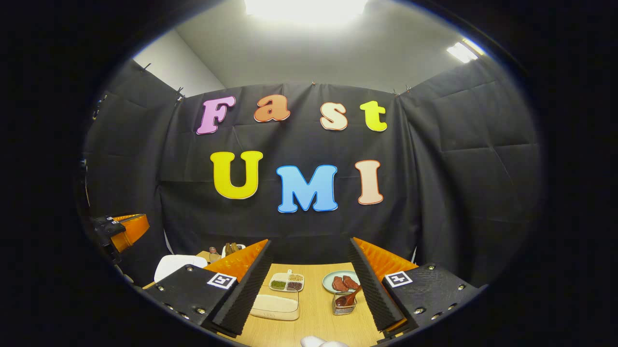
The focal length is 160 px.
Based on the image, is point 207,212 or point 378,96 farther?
point 378,96

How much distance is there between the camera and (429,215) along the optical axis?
70.0 cm

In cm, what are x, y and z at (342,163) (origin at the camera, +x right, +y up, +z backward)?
(19.2, 9.0, -91.0)

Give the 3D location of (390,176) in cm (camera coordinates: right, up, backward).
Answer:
(51.8, 0.2, -90.9)

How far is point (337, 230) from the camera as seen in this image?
2.795 feet

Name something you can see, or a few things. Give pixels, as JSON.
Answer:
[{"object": "lidded cream box", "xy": [275, 307]}, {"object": "wire chopstick holder", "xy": [344, 304]}]

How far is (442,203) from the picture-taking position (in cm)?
65.3

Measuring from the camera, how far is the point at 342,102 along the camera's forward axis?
0.99 metres

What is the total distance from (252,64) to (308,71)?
0.87 meters

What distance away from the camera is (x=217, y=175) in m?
0.81

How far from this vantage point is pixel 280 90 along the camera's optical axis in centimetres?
95.0

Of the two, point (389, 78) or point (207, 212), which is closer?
point (207, 212)

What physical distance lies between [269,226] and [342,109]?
38.33 inches

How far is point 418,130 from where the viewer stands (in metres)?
0.89

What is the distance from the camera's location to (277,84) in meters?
0.96

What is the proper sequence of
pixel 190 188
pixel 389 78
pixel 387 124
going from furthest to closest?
1. pixel 389 78
2. pixel 387 124
3. pixel 190 188

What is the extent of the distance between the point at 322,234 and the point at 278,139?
686 millimetres

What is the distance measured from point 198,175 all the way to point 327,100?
40.73 inches
